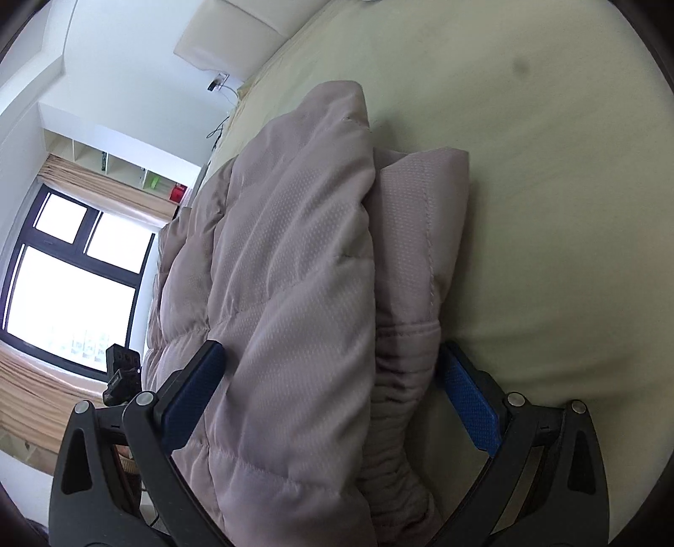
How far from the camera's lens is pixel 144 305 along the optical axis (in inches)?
84.74

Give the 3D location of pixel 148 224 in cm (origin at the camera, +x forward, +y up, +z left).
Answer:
(215.9, 50.8, 184.7)

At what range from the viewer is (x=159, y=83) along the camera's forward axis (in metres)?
1.300

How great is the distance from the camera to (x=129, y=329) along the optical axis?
2.011 metres

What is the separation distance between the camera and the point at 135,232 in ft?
7.442

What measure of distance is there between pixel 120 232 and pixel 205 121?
1564 millimetres

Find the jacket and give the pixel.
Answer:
(295, 261)

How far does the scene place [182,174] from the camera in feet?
6.245

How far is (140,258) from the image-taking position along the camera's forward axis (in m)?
2.296

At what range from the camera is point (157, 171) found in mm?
1842

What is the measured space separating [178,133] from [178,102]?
26.9cm

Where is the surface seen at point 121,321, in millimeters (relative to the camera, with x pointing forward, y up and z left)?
(2030, -494, 2147)

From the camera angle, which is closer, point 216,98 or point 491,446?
point 491,446

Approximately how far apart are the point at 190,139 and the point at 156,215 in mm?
927

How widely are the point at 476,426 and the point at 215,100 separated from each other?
230.8 cm

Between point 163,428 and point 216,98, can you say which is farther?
point 216,98

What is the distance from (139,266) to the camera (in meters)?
2.274

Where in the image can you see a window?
[72,274]

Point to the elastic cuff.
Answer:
(400, 400)
